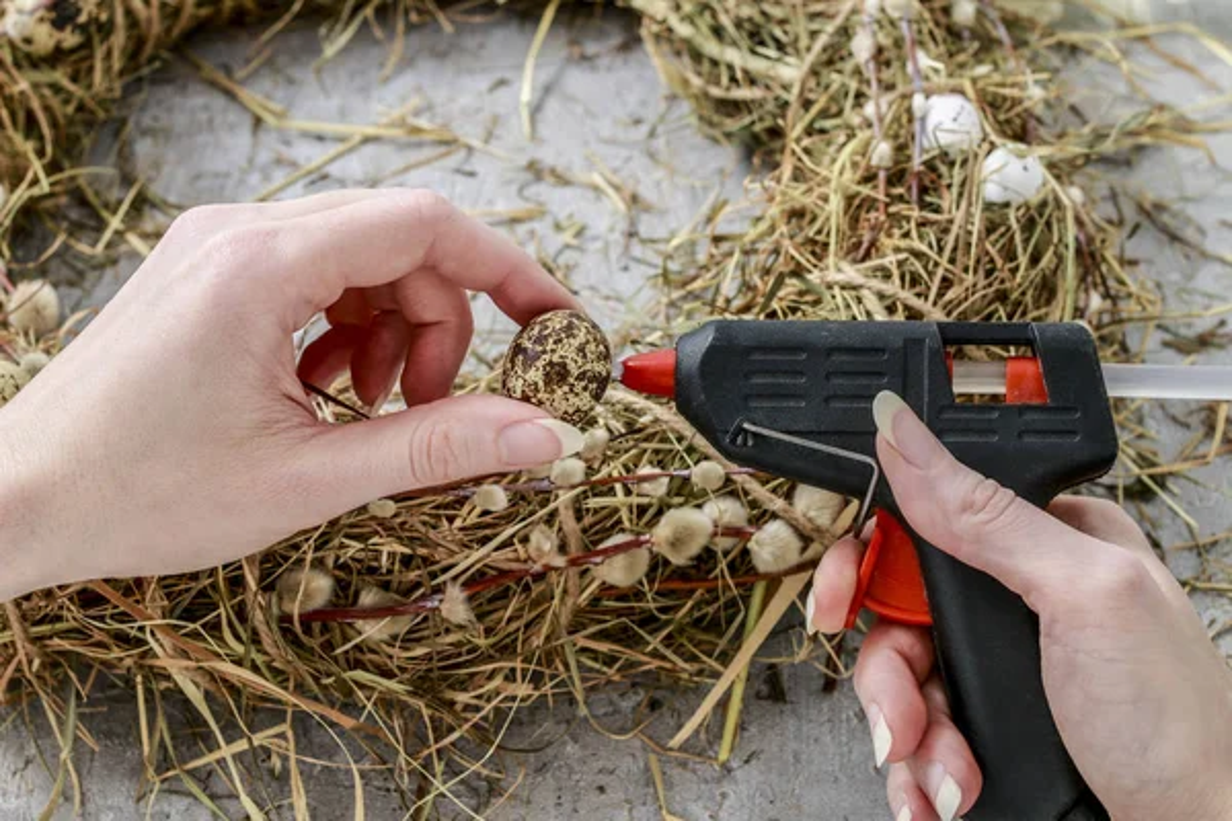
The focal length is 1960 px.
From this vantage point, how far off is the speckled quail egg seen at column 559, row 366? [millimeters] 477mm
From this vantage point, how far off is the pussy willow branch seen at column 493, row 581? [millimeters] 510mm
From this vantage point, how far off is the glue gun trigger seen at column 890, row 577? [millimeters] 488mm
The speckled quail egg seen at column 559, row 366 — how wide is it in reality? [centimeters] 2.5cm
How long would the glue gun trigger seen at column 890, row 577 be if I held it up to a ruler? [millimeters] 27mm
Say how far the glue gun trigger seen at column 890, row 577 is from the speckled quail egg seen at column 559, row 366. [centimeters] 9.8cm
